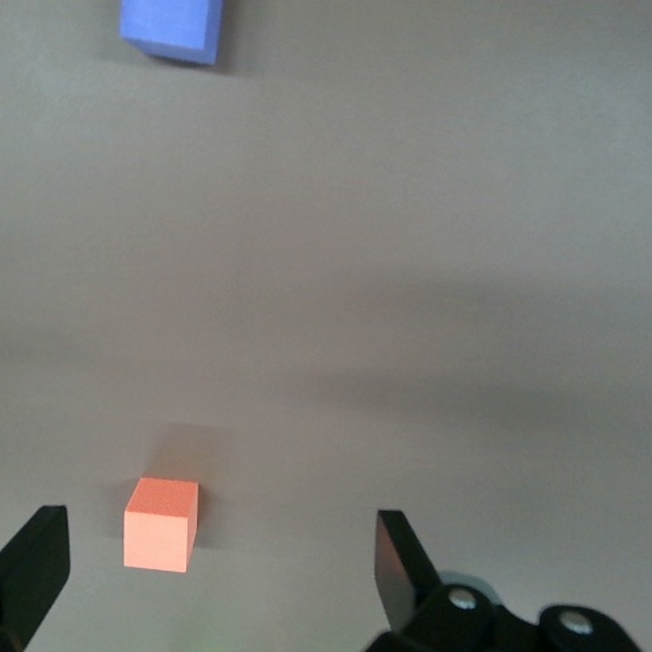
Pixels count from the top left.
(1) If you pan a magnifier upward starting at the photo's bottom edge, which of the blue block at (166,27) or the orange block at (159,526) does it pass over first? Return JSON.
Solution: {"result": "the orange block"}
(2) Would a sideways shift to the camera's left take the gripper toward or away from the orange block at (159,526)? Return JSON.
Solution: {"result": "toward"}
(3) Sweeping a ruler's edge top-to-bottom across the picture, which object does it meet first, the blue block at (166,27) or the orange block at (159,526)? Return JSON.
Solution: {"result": "the blue block"}
